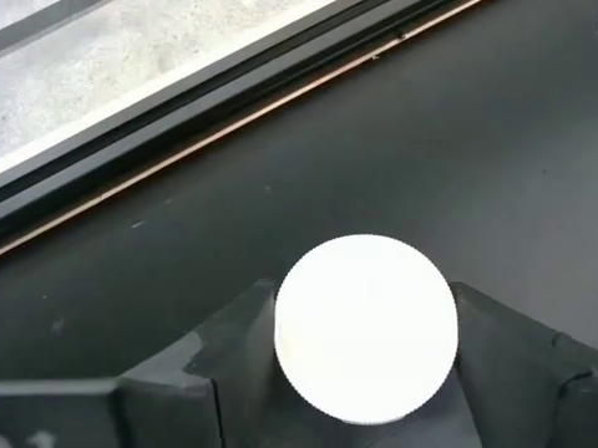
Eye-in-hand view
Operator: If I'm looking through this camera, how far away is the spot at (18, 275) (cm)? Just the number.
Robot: 17.9
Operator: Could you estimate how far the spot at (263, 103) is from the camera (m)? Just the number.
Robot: 0.187
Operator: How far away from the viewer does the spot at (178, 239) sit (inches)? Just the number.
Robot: 6.9
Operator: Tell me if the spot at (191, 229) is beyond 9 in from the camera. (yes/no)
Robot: No
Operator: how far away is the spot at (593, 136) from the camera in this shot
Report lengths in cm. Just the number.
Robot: 16.7
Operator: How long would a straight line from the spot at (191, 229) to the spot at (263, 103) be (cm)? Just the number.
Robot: 6.6
